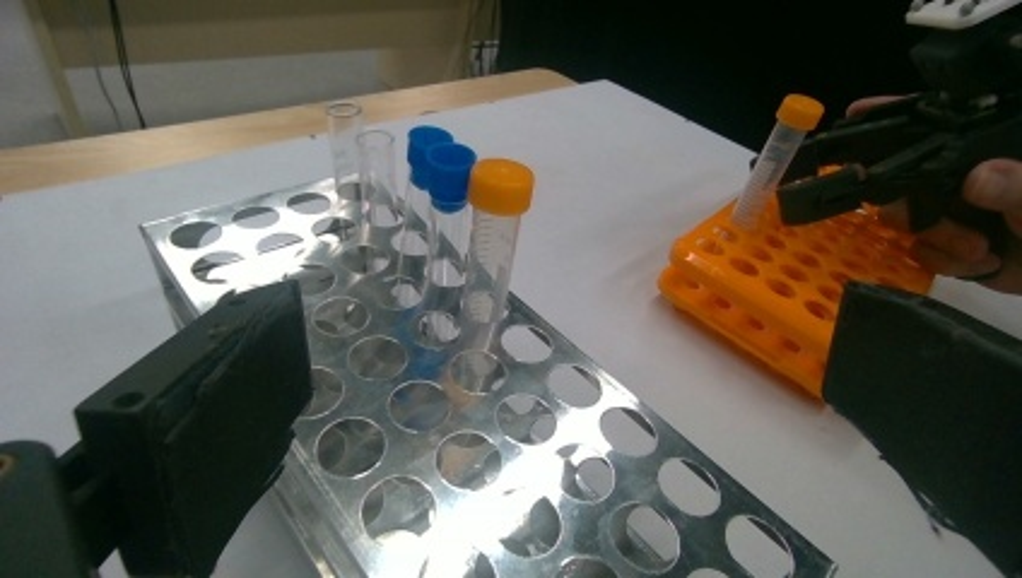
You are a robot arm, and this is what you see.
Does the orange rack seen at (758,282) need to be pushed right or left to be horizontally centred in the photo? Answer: left
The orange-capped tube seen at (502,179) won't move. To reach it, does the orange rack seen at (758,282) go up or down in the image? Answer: up
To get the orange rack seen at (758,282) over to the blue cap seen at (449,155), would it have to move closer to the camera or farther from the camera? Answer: closer
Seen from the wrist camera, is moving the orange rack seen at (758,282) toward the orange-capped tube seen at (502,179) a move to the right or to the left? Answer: left
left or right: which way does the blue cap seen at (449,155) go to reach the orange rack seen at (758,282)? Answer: right
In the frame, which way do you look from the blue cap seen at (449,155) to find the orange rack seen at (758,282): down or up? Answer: down
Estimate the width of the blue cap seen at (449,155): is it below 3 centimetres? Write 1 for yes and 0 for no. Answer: 1
